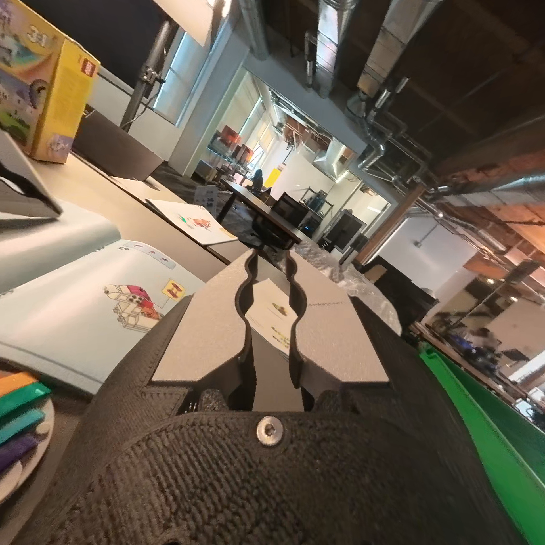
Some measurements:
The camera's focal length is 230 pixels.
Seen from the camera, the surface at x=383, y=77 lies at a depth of 292.3 centimetres.
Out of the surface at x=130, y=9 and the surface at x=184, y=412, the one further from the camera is the surface at x=130, y=9.
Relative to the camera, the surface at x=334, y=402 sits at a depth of 5.8 centimetres.
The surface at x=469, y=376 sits 30.4 centimetres from the camera.
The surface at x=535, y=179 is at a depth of 250.3 centimetres.
